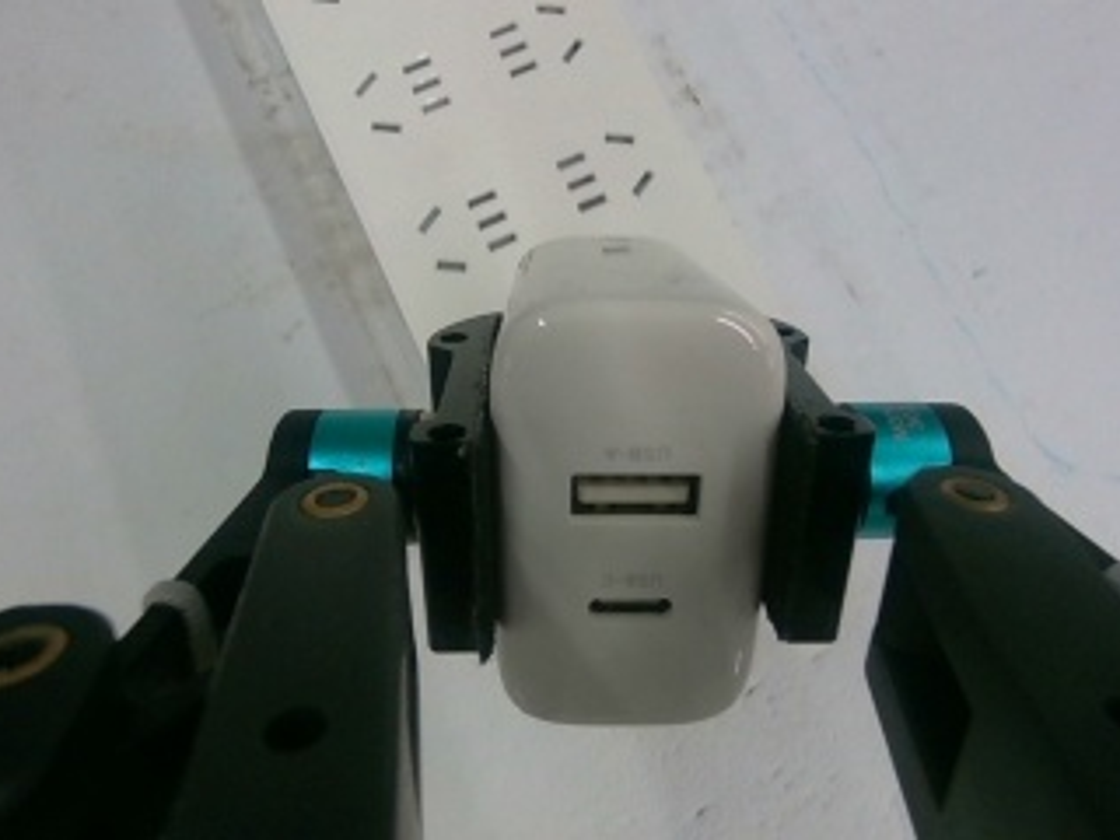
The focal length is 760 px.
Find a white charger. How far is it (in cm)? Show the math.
Location: (638, 358)
Edge pixels: (502, 481), (768, 481)
Apparent span = 768 - 502 = 266 px
Real span ≈ 3.2 cm
Depth = focal length · real span / apparent span = 760 · 3.2 / 266 = 9.1 cm
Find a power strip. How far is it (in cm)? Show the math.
Location: (505, 138)
Edge pixels: (364, 226), (657, 93)
Apparent span = √((657 - 364)² + (226 - 93)²) = 322 px
Real span ≈ 8.5 cm
Depth = focal length · real span / apparent span = 760 · 8.5 / 322 = 20.1 cm
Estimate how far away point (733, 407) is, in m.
0.087
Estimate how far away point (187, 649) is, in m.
0.069
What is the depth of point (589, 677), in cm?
9.8
